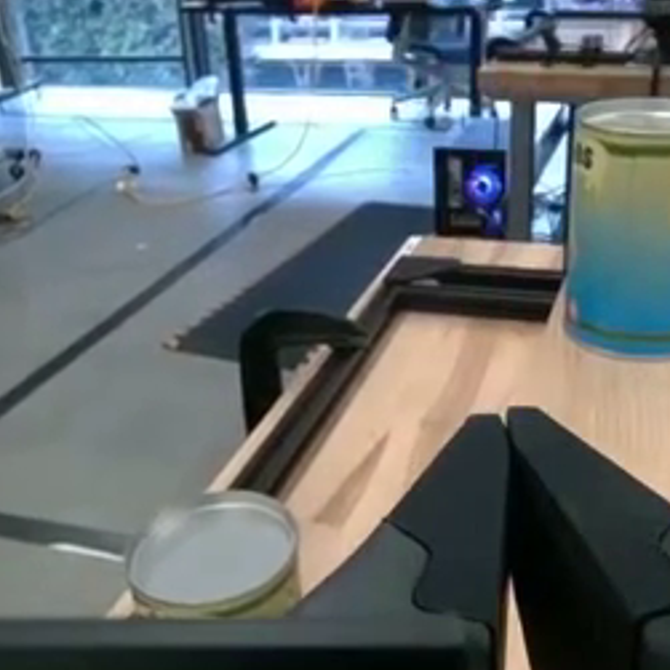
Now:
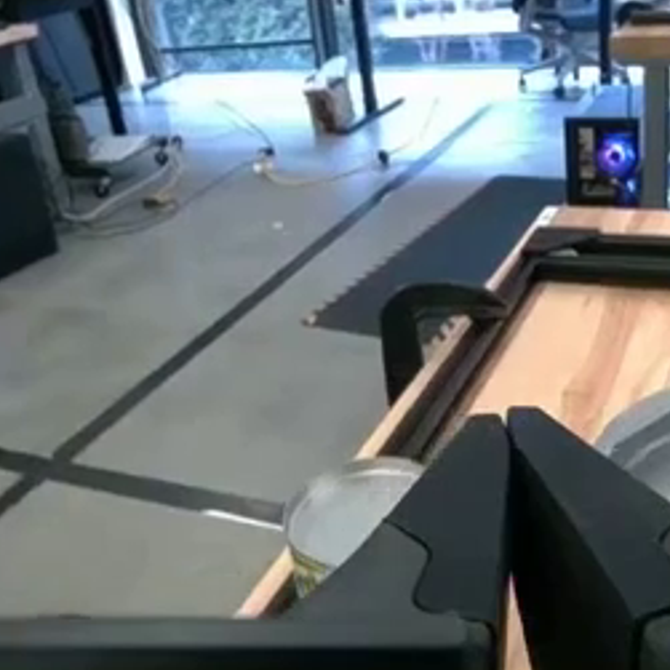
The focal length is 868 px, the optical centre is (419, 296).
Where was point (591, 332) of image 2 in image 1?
[449, 362]
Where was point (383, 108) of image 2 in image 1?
[253, 130]
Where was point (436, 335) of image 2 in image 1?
[299, 361]
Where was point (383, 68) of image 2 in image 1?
[255, 89]
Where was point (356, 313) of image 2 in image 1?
[218, 338]
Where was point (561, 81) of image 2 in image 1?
[433, 111]
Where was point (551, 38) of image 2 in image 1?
[424, 69]
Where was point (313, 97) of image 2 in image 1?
[182, 115]
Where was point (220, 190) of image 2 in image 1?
[79, 208]
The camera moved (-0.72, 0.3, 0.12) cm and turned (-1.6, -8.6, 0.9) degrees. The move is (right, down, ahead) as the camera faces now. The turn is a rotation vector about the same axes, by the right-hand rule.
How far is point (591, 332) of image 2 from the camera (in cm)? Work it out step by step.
In image 1: (449, 362)
Lens distortion: small
With the camera's turn undone = (449, 362) rotated by (1.6, 8.6, -0.9) degrees = (582, 337)
Disparity in x = 582 − 591 = -9 px, too small to triangulate
Estimated depth ≈ 66.9 cm
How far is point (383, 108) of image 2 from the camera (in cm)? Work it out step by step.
In image 1: (253, 130)
Lens distortion: small
With the camera's turn undone = (253, 130) rotated by (1.6, 8.6, -0.9) degrees = (382, 109)
Disparity in x = 382 − 383 = -1 px, too small to triangulate
Estimated depth ≈ 487.3 cm
